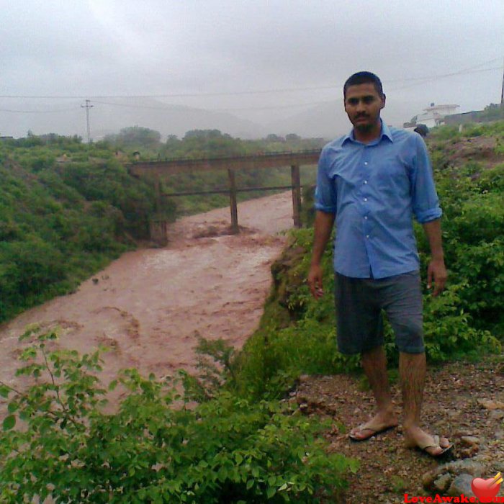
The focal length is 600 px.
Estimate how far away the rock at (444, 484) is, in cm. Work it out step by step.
Edges: (443, 474), (443, 493)
Actual span ≈ 7.6 cm
Span in the image = 493 − 474 = 19 px
Depth = focal length × actual span ÷ span in the image = 600 × 7.6 ÷ 19 = 240.0 cm
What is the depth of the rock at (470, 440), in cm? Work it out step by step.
Edges: (460, 440), (479, 441)
Actual span ≈ 9.1 cm
Span in the image = √((479 − 460)² + (441 − 440)²) = 19 px
Depth = focal length × actual span ÷ span in the image = 600 × 9.1 ÷ 19 = 287.4 cm
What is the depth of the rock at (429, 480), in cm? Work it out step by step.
Edges: (434, 470), (424, 488)
Actual span ≈ 8.8 cm
Span in the image = √((434 − 424)² + (488 − 470)²) = 21 px
Depth = focal length × actual span ÷ span in the image = 600 × 8.8 ÷ 21 = 251.4 cm
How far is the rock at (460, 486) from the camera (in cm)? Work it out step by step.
Edges: (447, 492), (473, 492)
Actual span ≈ 10.2 cm
Span in the image = 473 − 447 = 26 px
Depth = focal length × actual span ÷ span in the image = 600 × 10.2 ÷ 26 = 235.4 cm
